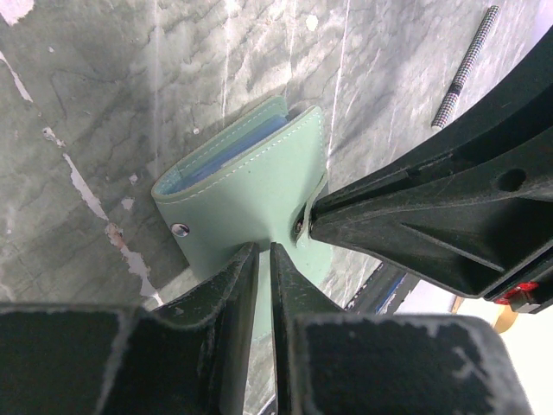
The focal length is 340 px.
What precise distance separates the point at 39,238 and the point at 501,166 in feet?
0.49

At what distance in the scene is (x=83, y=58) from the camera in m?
0.09

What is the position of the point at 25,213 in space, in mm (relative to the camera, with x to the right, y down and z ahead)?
(-70, 1, 94)

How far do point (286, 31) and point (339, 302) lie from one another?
21.0 centimetres

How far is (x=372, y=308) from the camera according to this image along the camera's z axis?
1.118 feet

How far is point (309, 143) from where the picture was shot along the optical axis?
0.15 m

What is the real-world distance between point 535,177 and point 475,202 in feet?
0.06

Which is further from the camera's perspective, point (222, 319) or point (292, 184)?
point (292, 184)

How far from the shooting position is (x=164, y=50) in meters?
0.11

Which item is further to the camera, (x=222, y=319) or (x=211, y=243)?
(x=211, y=243)

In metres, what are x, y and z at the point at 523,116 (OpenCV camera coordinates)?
(0.088, -0.033, 0.119)

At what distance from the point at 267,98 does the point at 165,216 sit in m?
0.07

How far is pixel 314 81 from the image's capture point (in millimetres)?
165

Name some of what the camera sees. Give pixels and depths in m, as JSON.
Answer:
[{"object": "marbled desk", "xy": [104, 86], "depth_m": 0.098}, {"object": "metal snap", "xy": [180, 229], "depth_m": 0.123}]

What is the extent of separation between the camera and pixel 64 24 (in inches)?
3.41

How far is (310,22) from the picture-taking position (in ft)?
0.49

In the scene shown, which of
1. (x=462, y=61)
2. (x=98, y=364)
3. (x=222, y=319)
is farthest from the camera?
(x=462, y=61)

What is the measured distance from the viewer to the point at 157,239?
0.13 metres
